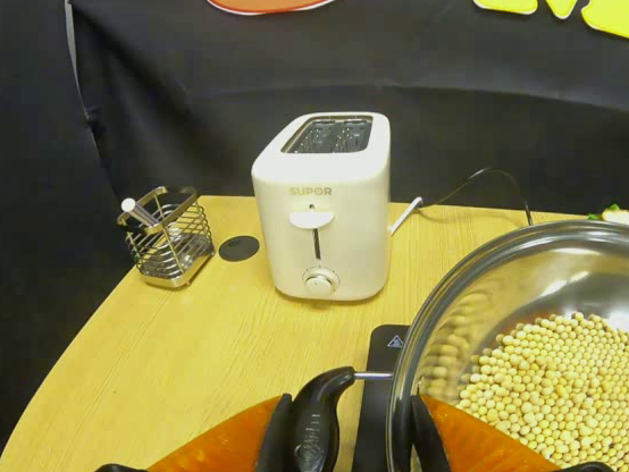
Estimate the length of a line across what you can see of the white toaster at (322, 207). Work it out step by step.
Real size ≈ 11.3 cm
Edge pixels: (257, 207), (387, 207)
Size in pixels = 387 - 257 = 130 px
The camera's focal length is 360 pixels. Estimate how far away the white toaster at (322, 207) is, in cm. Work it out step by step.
Depth = focal length · real size / size in pixels = 360 · 11.3 / 130 = 31.3 cm
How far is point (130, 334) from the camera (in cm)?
30.9
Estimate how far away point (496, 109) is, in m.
0.509
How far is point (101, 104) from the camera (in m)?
0.478
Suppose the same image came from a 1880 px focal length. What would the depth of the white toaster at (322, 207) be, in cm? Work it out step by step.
Depth = focal length · real size / size in pixels = 1880 · 11.3 / 130 = 163.4 cm
